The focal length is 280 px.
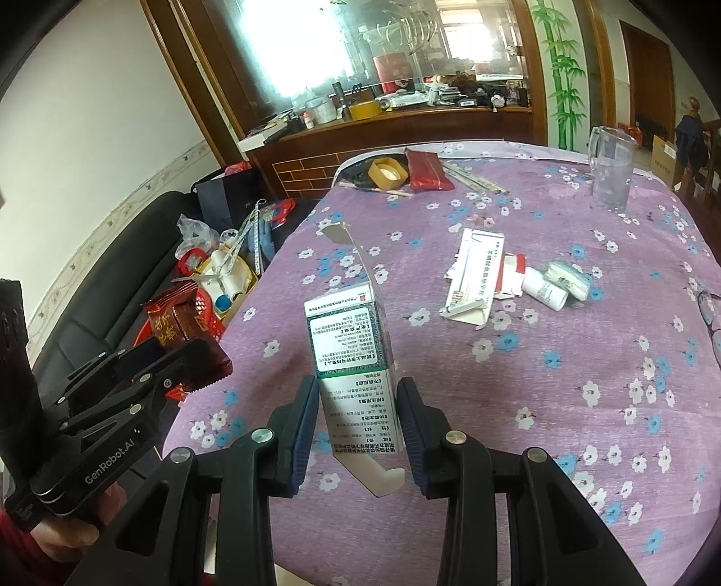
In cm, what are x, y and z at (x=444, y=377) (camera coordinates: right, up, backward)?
(8.6, -6.4, -25.3)

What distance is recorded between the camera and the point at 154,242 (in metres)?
1.000

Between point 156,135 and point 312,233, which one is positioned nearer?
point 312,233

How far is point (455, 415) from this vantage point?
0.742 feet

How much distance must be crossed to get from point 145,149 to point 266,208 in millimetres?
880

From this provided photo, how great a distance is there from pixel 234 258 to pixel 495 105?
100.1 cm

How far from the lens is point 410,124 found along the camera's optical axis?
0.716 meters

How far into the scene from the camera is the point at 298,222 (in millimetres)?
1064

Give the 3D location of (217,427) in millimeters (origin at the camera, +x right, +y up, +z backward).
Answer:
(-167, -140, -283)

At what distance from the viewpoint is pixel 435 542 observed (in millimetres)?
156

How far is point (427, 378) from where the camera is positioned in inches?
10.16

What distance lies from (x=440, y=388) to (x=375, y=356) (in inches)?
6.37

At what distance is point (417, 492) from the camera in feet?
0.629

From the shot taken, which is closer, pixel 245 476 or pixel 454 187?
pixel 245 476

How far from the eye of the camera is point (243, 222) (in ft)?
3.874

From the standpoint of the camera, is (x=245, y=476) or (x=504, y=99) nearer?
(x=245, y=476)

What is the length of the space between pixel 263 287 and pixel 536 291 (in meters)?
0.384
